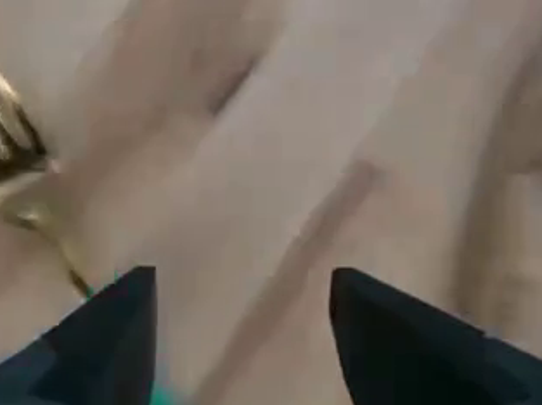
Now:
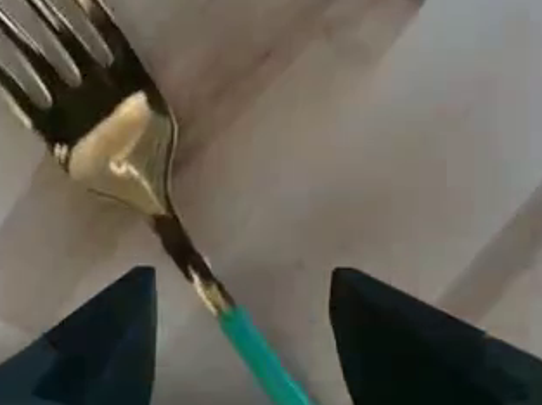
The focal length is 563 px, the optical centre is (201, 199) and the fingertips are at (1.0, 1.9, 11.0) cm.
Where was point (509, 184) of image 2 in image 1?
[276, 234]
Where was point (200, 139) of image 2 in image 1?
[84, 196]
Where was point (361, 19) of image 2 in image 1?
[180, 124]
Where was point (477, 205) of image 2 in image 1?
[260, 247]
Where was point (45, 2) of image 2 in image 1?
out of view
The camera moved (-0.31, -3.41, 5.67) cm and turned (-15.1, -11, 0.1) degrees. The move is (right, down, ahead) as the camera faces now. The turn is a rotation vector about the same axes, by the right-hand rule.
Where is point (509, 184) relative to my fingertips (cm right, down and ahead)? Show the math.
Match in image 1: (276, 234)
Lens distortion: small
Without the rotation = (276, 234) rotated by (15.1, 11, -0.1) degrees = (394, 81)
Disparity in x = 394 - 509 = -115 px
Pixels from centre = 394 - 201 = 193 px
Depth = (focal length * move right - pixels from centre * move ahead) / disparity = (563 * (-0.31) - 193 * 5.67) / (-115) = (-174.53 - 1094.31) / (-115) = -1268.84 / (-115) = 11.0 cm
Right of the camera = (x - centre x) * depth / focal length = (509 - 201) * 11.0 / 563 = 6.0 cm
Down from the camera = (y - centre y) * depth / focal length = (184 - 199) * 11.0 / 563 = -0.3 cm
From the fingertips = (right, down, depth) - fingertips = (6.0, -0.3, 11.0) - (1.0, 1.9, 11.0) = (5.0, -2.2, 0.0) cm
If I closed now, would that point be between the fingertips? no
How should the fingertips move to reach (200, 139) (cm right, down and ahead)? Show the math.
Match in image 1: (84, 196)
Lens distortion: small
Without the rotation = (84, 196) rotated by (15.1, 11, -0.1) degrees = (192, 45)
Disparity in y = 45 - 139 = -94 px
Pixels from centre = 45 - 199 = -154 px
Depth = (focal length * move down - pixels from centre * move ahead) / disparity = (563 * (-3.41) - (-154) * 5.67) / (-94) = (-1919.83 - (-873.18)) / (-94) = -1046.65 / (-94) = 11.1 cm
Right of the camera = (x - centre x) * depth / focal length = (200 - 201) * 11.1 / 563 = 0.0 cm
Down from the camera = (y - centre y) * depth / focal length = (139 - 199) * 11.1 / 563 = -1.2 cm
From the fingertips = (right, down, depth) - fingertips = (0.0, -1.2, 11.1) - (1.0, 1.9, 11.0) = (-1.0, -3.1, 0.1) cm
If I closed now, would that point be between the fingertips? no
